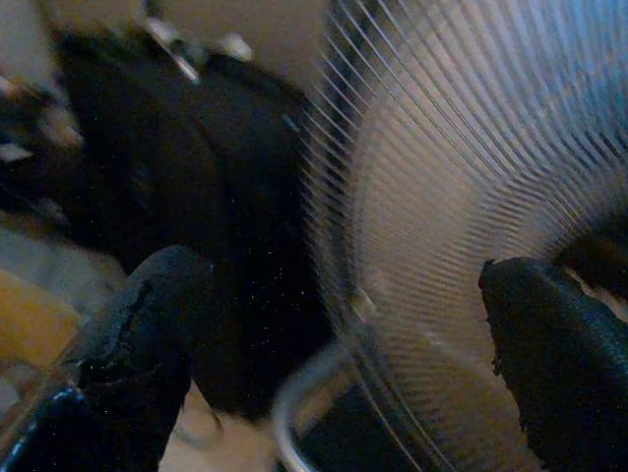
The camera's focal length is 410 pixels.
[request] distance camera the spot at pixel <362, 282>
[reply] Depth: 0.293 m.
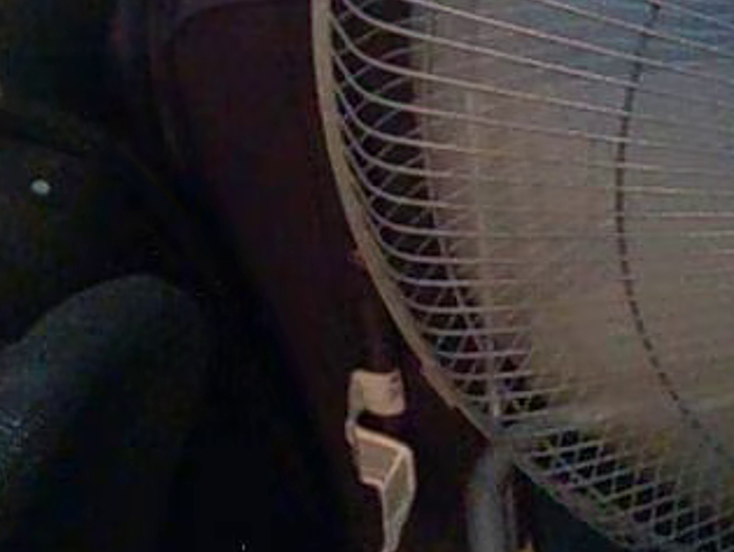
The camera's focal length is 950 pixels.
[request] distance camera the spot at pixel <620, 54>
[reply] Depth: 0.239 m.
